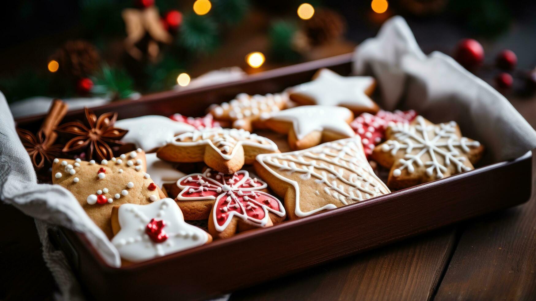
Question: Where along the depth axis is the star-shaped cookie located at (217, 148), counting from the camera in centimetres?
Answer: About 41.2 cm

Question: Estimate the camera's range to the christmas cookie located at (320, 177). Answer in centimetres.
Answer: About 40.5 cm

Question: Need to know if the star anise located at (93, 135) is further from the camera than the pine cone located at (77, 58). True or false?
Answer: False

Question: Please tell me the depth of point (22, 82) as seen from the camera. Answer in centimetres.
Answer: About 58.5 cm

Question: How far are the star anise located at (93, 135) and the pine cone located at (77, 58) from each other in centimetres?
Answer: About 16.9 cm

